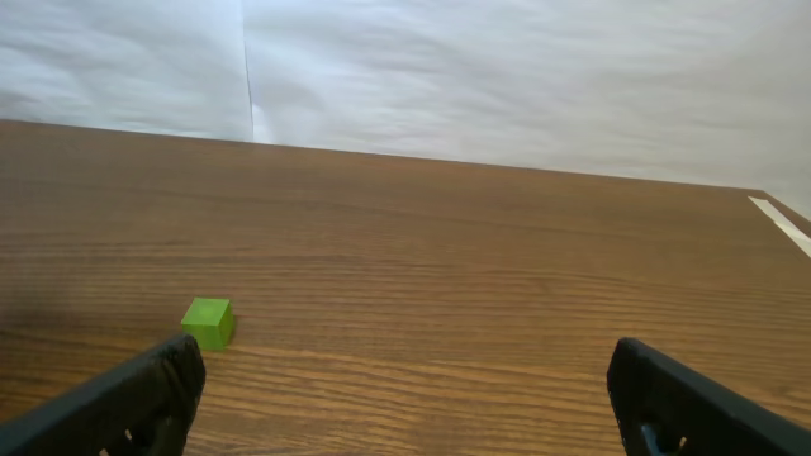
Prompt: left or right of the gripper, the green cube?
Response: left

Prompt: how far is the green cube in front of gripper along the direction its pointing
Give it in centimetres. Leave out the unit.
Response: 15.4

